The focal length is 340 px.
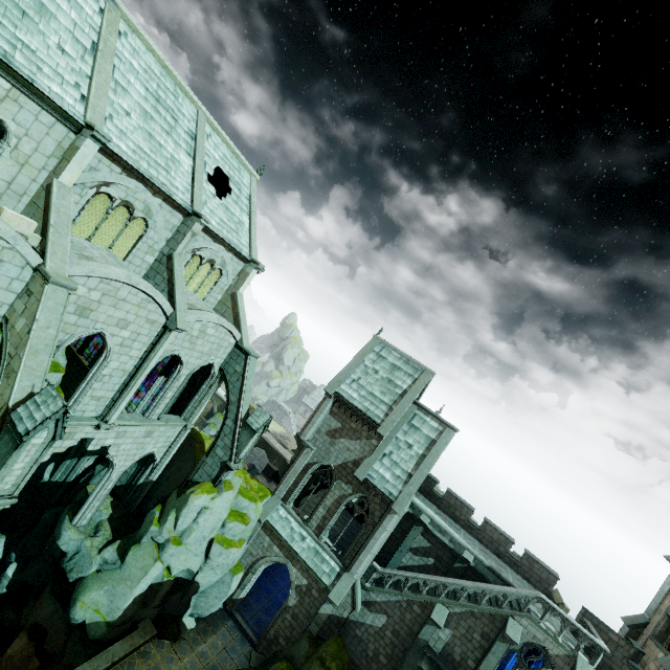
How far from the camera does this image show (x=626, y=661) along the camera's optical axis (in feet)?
61.6

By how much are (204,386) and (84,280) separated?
10769 mm

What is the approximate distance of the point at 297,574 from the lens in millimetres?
21906

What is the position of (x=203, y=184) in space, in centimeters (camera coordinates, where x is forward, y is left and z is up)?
(2011, 789, 902)

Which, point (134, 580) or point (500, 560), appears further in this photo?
point (500, 560)

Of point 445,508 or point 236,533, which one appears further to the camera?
point 445,508

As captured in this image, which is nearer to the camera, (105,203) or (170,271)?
(170,271)

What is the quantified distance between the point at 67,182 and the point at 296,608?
2614cm

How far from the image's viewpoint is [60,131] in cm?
1278

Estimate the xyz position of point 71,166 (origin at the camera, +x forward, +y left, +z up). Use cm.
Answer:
(1296, 1019, 650)

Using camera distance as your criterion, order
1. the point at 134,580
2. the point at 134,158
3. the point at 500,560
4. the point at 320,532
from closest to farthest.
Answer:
the point at 134,158
the point at 134,580
the point at 320,532
the point at 500,560

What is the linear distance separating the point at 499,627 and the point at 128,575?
2072 centimetres

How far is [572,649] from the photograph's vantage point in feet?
58.0

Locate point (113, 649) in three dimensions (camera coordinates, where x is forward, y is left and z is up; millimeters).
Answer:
(16312, 10782, -15318)

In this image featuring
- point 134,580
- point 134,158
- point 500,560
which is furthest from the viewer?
point 500,560

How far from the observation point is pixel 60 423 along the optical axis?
10.0 m

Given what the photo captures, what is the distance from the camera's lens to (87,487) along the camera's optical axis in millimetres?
21719

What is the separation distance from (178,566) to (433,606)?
1526 centimetres

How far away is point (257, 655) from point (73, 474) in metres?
17.5

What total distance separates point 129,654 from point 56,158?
2364cm

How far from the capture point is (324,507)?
23.1m

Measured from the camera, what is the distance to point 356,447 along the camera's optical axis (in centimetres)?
2342

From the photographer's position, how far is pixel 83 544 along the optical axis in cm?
1892
